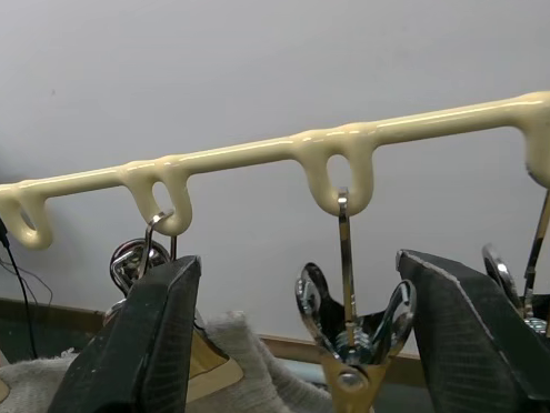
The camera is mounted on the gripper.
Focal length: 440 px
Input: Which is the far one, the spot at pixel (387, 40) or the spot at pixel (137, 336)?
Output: The spot at pixel (387, 40) lies farther out.
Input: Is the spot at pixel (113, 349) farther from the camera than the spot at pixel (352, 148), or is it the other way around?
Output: The spot at pixel (352, 148) is further.
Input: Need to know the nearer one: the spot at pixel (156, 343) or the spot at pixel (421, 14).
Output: It looks like the spot at pixel (156, 343) is nearer.
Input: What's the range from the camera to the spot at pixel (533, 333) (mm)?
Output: Close to 66 millimeters.
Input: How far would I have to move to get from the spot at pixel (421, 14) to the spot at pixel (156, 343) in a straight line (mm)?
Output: Just about 712 millimeters.
